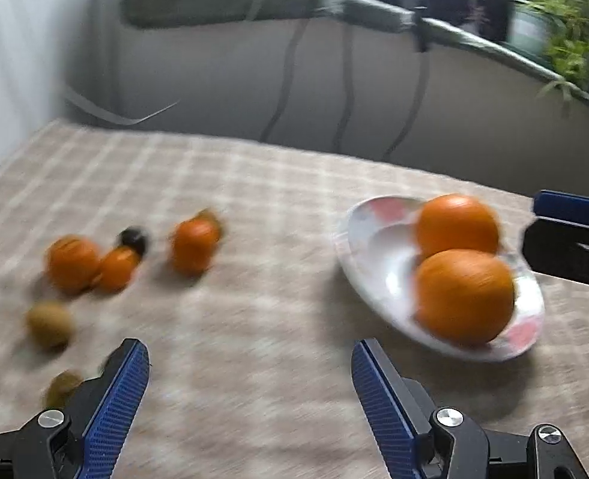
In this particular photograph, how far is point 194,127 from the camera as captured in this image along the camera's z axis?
1.851 feet

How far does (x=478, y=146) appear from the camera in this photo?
575 millimetres

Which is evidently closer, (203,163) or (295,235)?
(295,235)

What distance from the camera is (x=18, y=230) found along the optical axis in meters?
0.248

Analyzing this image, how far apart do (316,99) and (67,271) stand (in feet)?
1.455

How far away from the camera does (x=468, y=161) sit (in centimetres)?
59.2

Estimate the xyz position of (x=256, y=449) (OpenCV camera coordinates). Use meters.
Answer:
(-0.017, 0.107, 0.166)

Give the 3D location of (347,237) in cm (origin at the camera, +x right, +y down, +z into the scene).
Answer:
(4.0, -0.1, 27.2)

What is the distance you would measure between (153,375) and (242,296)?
0.084m

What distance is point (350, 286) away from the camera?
27.6 centimetres

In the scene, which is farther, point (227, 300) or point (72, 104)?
point (72, 104)

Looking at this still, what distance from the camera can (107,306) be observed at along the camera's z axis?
8.45 inches

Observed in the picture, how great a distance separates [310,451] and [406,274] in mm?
167

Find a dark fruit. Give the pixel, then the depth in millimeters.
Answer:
(131, 240), 249 millimeters

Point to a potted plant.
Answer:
(553, 23)

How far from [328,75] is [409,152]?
18.6 cm

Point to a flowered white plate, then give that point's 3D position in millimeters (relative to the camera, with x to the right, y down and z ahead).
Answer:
(370, 245), at (60, 5, 291)

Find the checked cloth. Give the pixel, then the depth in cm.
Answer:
(247, 185), 35.8 cm

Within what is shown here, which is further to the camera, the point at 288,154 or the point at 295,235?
the point at 288,154

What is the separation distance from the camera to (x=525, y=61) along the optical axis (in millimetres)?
484

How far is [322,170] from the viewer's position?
0.413 meters
